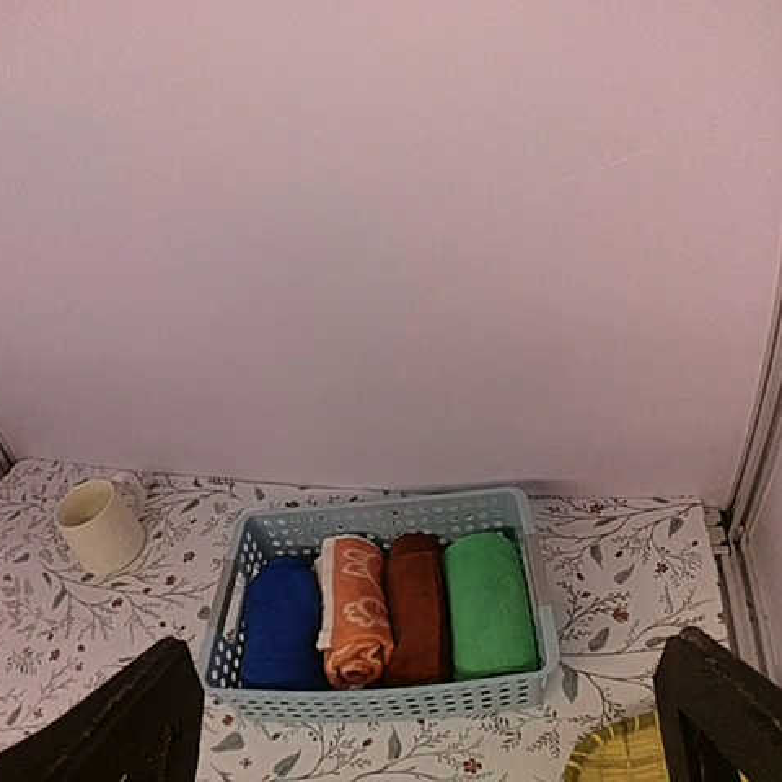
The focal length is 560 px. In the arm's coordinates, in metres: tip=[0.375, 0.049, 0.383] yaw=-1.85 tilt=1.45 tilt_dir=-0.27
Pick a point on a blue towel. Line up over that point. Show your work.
Blue towel: pixel (282, 595)
Spot straight below the gripper: below the image
Offset right in the image ~ -0.172 m
Offset up in the image ~ 0.253 m
Image right, in the arm's axes = (cos(yaw), sin(yaw)) = (cos(-1.85), sin(-1.85)) = (-0.276, -0.961)
Image up, in the arm's axes = (-sin(yaw), cos(yaw)) = (0.961, -0.276)
Move = offset right * image right + offset up * image up = -0.172 * (-0.276, -0.961) + 0.253 * (0.961, -0.276) = (0.291, 0.095) m
New position = tip + move = (0.375, 0.049) + (0.291, 0.095) = (0.666, 0.144) m
Length of the move = sqrt(0.291**2 + 0.095**2) = 0.306 m
Lined up before the move (within 0.02 m)? 0.306 >= 0.02, so no
